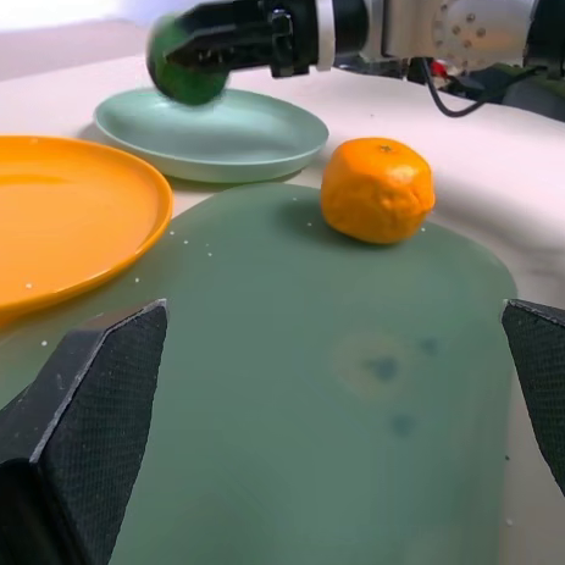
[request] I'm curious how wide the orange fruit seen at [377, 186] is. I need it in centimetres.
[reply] 7.0 cm
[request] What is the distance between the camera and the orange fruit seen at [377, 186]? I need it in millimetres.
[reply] 284 mm
